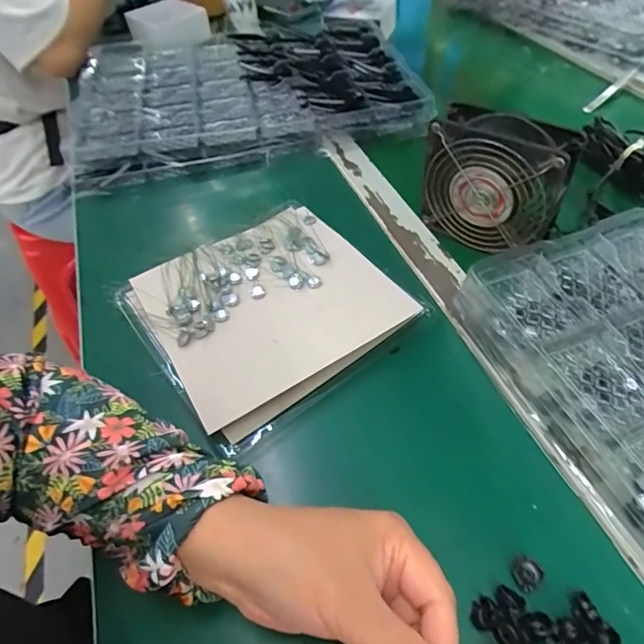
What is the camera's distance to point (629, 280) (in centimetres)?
36.4

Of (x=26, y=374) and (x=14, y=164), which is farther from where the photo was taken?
(x=14, y=164)

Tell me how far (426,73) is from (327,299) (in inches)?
41.42

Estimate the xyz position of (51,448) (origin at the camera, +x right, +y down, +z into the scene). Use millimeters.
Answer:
(-150, 70, 255)

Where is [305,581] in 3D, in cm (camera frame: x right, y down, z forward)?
(-0.7, 10.8, 19.2)

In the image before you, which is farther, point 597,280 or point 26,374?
point 597,280

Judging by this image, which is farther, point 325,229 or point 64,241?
point 64,241

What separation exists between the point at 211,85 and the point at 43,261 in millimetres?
674

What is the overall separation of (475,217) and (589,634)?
1.087 ft

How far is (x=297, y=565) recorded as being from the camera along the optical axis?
19.5 centimetres

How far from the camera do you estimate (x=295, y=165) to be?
581mm

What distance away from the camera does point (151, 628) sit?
0.28 m

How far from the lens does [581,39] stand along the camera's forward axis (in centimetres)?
74.9

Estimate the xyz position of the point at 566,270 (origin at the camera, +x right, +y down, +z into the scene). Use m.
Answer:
(0.196, -0.042, 0.368)

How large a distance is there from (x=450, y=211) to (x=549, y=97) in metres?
0.50

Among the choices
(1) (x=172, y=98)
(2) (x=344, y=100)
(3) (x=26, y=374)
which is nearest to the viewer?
(3) (x=26, y=374)

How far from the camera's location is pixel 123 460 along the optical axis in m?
0.25

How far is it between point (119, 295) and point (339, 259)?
20.3 cm

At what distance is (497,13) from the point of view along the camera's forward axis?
881mm

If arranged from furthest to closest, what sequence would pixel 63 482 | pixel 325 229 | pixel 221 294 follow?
pixel 325 229, pixel 221 294, pixel 63 482

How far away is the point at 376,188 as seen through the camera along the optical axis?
0.53 metres

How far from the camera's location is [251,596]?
207 millimetres

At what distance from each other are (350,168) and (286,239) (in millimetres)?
168
